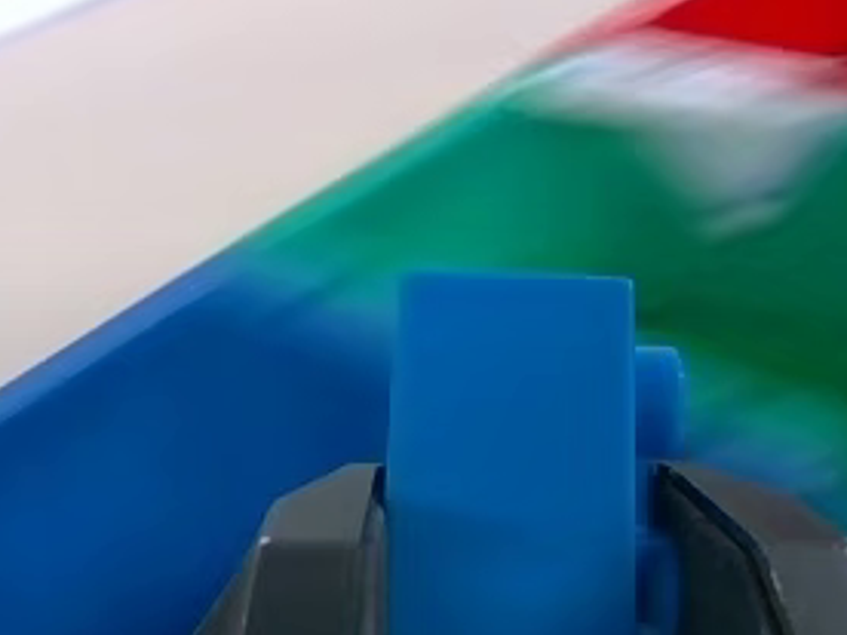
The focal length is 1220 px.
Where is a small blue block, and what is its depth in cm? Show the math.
Location: (520, 467)
Edges: (388, 469), (636, 469)
Apparent size = 636 - 388 = 248 px
True size ≈ 1.9 cm
Distance from the camera = focal length * true size / apparent size = 1220 * 1.9 / 248 = 9.3 cm
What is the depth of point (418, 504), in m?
0.093
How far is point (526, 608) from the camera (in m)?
0.090
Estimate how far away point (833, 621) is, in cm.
7.0
